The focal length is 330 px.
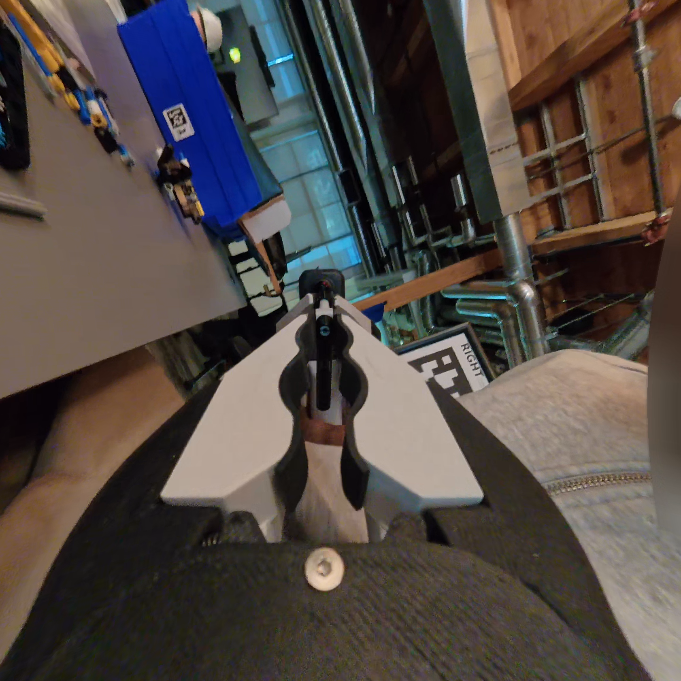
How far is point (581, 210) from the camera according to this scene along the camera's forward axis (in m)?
2.89

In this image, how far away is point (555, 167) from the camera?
113.03 inches

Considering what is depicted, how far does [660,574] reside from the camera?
0.476 feet

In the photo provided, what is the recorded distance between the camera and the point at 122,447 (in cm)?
16.3

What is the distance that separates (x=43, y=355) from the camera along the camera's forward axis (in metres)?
0.10

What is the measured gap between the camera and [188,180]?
14.02 inches

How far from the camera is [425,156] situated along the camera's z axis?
4.13 metres

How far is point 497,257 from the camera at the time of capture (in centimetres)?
316.0

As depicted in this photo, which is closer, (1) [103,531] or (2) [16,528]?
(1) [103,531]

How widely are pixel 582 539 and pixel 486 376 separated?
711mm

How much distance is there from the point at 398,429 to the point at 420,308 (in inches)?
177.73

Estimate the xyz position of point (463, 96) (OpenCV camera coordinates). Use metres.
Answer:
(0.941, -1.872, 2.576)

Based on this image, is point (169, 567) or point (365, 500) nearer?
point (169, 567)

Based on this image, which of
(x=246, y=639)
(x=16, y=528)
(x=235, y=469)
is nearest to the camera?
(x=246, y=639)

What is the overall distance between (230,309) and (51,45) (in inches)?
12.03

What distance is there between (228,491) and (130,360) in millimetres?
209

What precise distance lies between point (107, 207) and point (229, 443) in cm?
19.0

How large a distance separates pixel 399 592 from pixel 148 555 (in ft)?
0.14

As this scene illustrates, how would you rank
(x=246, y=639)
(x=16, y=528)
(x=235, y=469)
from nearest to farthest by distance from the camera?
(x=246, y=639) → (x=235, y=469) → (x=16, y=528)

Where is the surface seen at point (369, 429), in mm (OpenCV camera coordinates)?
(7, 22, 79)

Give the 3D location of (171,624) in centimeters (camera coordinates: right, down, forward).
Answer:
(-2.3, 3.9, 4.3)

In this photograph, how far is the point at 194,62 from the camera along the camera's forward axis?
454mm

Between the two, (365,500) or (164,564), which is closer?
(164,564)
